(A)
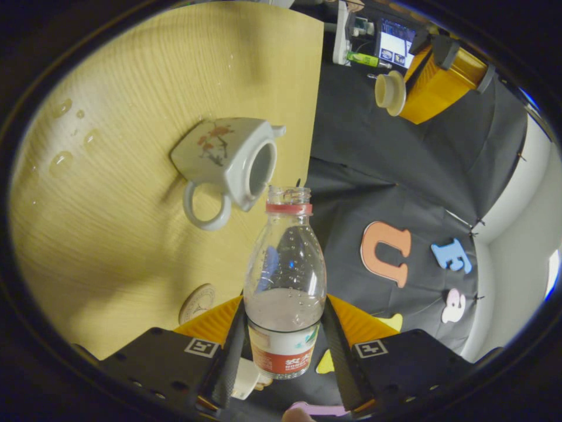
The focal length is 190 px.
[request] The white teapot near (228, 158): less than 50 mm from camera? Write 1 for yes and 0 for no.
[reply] 0
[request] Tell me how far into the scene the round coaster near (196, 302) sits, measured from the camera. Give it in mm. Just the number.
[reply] 188
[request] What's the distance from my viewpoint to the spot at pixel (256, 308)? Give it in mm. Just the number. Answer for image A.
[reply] 100
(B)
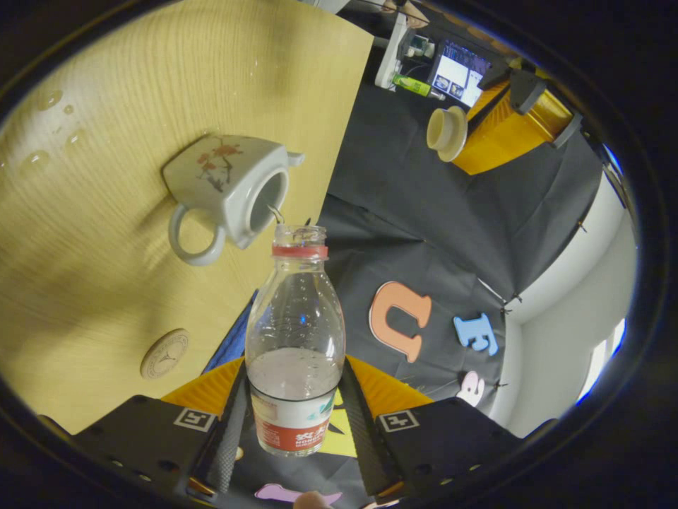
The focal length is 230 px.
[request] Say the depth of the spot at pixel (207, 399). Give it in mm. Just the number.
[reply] 68
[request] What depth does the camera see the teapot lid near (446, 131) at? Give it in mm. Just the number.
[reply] 116
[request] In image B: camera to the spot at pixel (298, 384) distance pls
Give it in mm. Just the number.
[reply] 96
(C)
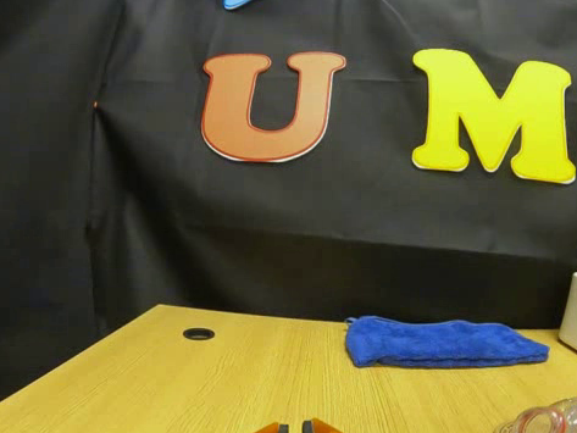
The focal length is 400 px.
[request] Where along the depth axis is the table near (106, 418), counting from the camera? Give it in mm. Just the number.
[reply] 301
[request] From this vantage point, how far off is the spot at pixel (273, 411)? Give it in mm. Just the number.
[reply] 361
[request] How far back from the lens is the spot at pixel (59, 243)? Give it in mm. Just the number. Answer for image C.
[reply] 729
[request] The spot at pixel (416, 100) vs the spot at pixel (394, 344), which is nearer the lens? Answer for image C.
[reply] spot at pixel (394, 344)
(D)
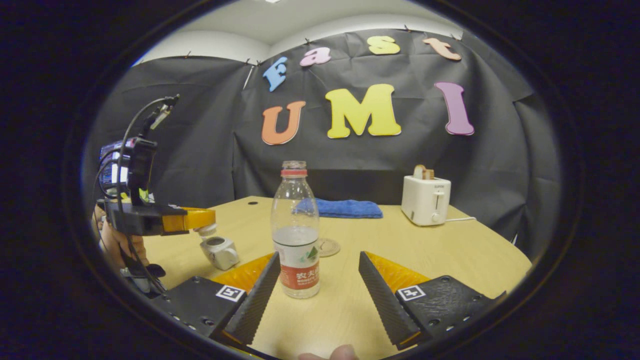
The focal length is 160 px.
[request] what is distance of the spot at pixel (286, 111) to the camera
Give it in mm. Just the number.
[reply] 858
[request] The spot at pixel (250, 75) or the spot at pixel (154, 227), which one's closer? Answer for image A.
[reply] spot at pixel (154, 227)
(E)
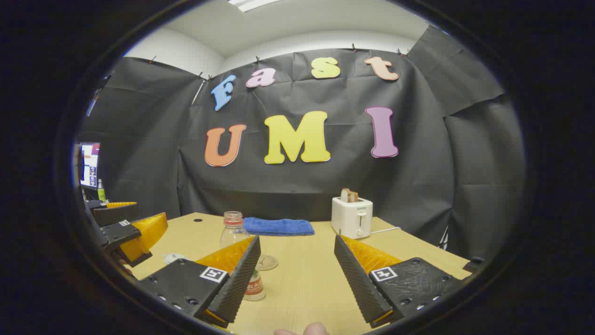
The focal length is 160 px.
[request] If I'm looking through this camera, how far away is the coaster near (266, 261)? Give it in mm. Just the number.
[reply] 354
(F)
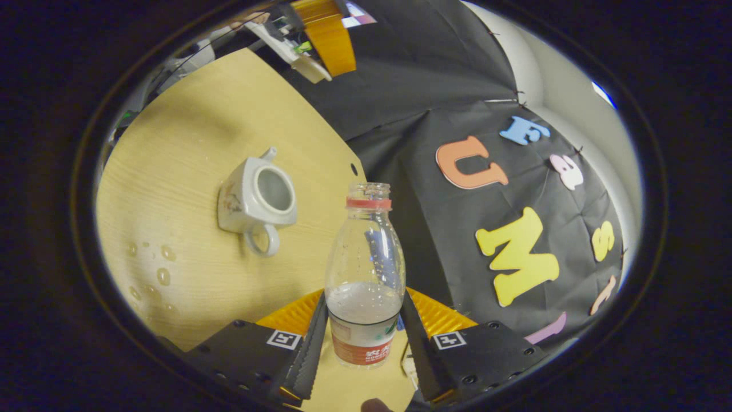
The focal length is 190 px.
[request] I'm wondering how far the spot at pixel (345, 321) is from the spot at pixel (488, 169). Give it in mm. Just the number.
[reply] 844
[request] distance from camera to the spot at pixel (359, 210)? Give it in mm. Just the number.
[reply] 111
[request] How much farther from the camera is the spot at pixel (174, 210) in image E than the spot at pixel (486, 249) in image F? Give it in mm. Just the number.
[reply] 266
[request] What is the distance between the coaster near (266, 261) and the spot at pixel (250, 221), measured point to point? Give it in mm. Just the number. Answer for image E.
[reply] 331
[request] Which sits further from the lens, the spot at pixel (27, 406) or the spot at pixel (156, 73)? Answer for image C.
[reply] spot at pixel (156, 73)
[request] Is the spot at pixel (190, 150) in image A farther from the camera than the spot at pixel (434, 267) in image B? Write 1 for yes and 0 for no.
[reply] 0
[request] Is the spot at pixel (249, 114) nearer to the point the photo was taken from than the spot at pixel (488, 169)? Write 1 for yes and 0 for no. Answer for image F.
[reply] 1
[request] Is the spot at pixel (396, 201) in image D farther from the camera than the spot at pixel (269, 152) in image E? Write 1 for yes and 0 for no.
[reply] 0
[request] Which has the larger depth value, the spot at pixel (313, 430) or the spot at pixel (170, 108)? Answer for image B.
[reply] spot at pixel (313, 430)
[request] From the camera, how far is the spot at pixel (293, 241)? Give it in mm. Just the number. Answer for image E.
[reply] 509
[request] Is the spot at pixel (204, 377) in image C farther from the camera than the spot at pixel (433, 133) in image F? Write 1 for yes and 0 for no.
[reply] 0
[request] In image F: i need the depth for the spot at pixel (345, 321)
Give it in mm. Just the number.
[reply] 101
